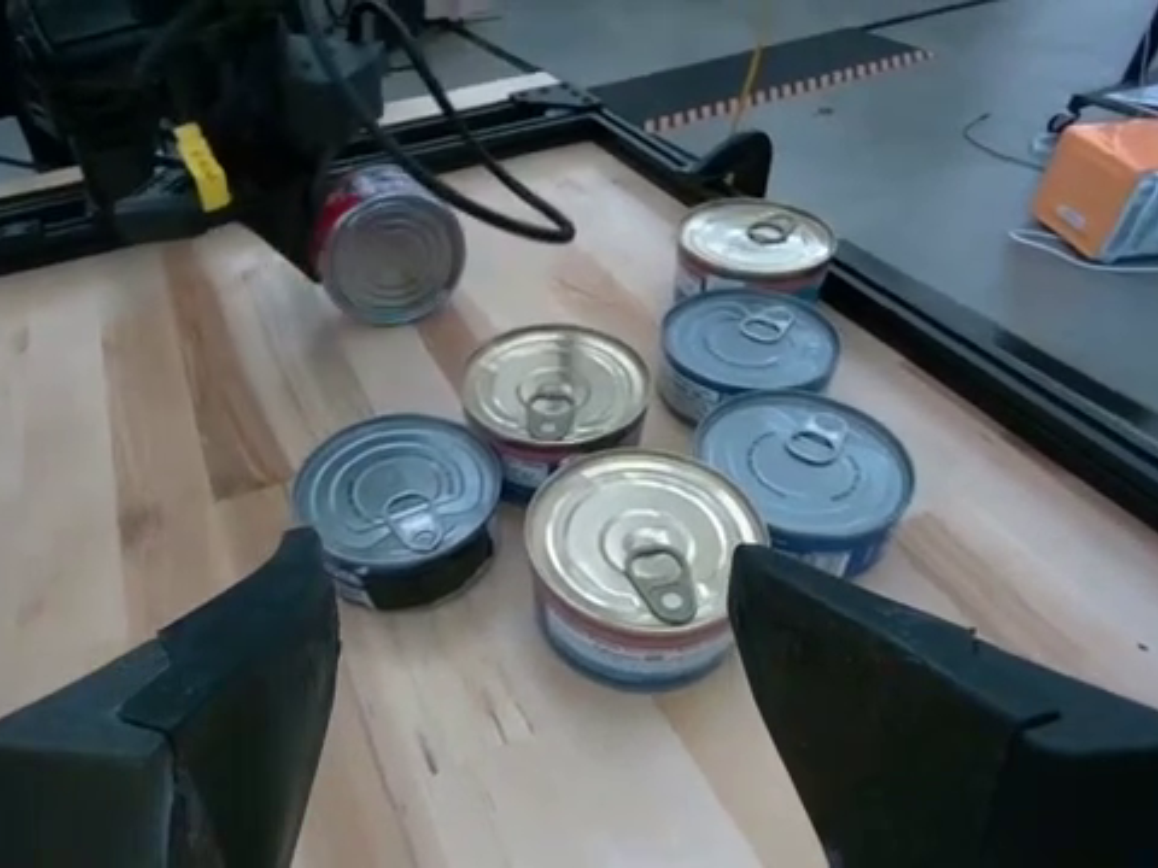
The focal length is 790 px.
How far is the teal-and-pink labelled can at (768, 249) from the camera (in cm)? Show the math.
Real span: about 8.3 cm
Edges: (678, 251), (835, 248)
Span in pixels = sqrt((835 - 678)^2 + (251 - 248)^2) = 157 px
Depth = focal length * real span / span in pixels = 790 * 8.3 / 157 = 41.8 cm
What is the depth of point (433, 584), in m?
0.304
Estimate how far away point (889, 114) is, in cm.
283.0
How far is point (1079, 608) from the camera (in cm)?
29.4
